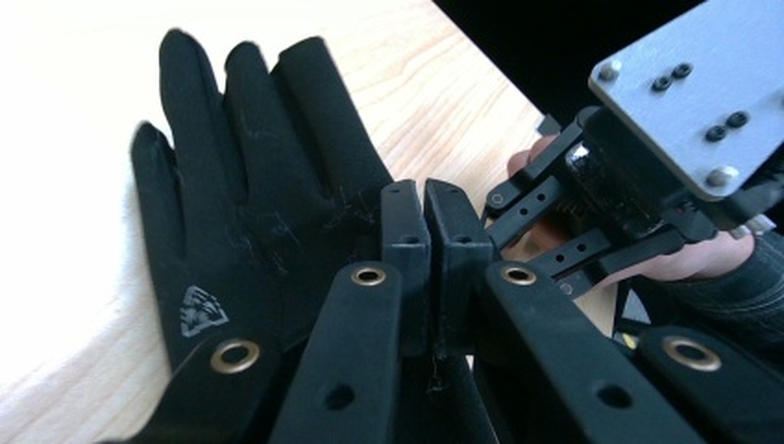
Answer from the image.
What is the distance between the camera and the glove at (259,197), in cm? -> 17.7 cm
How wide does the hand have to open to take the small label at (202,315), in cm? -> 1.3 cm
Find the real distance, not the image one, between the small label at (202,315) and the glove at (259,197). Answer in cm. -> 6.0 cm
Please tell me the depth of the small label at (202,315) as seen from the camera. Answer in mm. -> 135 mm
